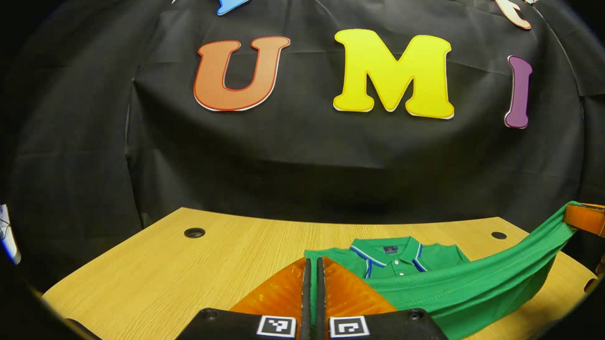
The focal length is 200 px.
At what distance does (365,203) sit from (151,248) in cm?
54.5

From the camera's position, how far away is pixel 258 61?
0.47m

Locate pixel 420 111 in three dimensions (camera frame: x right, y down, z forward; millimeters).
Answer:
(292, -170, 420)

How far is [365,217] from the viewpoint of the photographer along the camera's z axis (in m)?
0.52

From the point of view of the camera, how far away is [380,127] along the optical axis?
1.487ft

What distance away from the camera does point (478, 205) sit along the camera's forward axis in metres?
0.46

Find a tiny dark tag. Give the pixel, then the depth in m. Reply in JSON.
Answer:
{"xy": [391, 250], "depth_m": 0.356}

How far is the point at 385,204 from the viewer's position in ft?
1.64

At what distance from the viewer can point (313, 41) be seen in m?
0.44

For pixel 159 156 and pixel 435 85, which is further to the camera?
pixel 159 156

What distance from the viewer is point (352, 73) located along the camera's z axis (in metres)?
0.43

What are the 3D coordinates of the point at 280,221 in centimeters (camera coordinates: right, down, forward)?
(-6.0, 15.4, 51.2)

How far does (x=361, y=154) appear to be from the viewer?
0.48 meters

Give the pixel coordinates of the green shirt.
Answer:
(463, 293)

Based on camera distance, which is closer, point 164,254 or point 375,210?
point 164,254

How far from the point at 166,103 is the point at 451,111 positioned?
841mm

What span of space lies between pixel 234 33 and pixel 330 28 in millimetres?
294

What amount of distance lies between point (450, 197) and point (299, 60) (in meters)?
0.61
